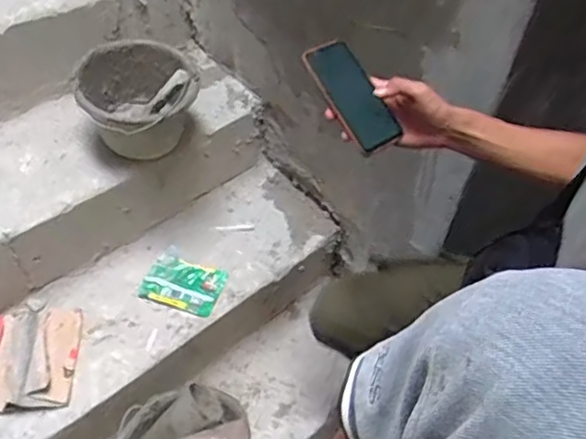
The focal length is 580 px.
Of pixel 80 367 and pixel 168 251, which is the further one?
pixel 168 251

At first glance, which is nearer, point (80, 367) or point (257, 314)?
point (80, 367)

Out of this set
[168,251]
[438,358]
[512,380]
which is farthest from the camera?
[168,251]

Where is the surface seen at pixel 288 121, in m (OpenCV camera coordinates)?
(-0.010, -0.229, 1.356)

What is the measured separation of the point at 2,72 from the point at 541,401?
1251 millimetres

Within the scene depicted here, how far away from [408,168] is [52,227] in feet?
2.330

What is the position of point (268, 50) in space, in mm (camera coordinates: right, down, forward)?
(-52, -357, 1231)

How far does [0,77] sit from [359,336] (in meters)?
0.878

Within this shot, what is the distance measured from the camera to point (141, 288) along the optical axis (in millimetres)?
1261

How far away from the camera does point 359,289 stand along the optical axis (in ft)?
3.279

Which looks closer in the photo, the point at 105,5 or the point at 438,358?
the point at 438,358

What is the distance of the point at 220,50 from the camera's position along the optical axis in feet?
4.678

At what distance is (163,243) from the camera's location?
4.357 ft

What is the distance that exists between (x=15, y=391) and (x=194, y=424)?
1.053 ft

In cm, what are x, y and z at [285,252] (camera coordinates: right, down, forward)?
(-1.7, 7.6, 134.8)

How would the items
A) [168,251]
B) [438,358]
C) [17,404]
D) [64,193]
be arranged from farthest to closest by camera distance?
[168,251]
[64,193]
[17,404]
[438,358]

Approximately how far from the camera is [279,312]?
4.771ft

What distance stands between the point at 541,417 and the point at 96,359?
3.507 feet

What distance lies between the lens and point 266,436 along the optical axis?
1.270m

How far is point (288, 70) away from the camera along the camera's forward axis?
121.6cm

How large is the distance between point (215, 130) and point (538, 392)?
1.222 m

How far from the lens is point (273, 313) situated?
143.8cm

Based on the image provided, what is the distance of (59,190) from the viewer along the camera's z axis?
3.829 feet
